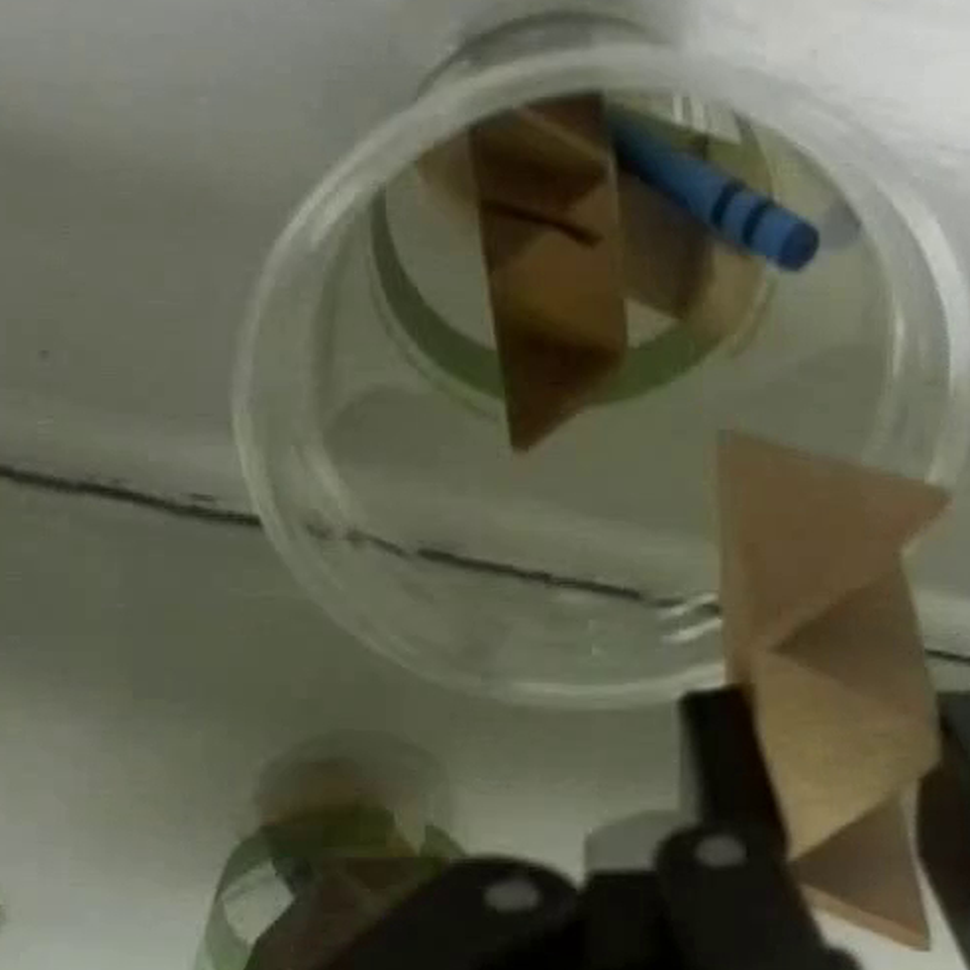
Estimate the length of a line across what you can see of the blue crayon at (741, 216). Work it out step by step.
Real span ≈ 3.6 cm
Edge pixels: (612, 136), (812, 260)
Span in pixels = √((812 - 612)² + (260 - 136)²) = 235 px
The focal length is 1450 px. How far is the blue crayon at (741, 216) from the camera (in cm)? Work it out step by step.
Distance from the camera = focal length · real span / span in pixels = 1450 · 3.6 / 235 = 22.2 cm
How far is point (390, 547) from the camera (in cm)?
33.0
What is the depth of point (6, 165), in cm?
27.0
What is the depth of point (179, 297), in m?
0.290
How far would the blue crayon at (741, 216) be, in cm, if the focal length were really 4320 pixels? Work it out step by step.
Distance from the camera = focal length · real span / span in pixels = 4320 · 3.6 / 235 = 66.2 cm
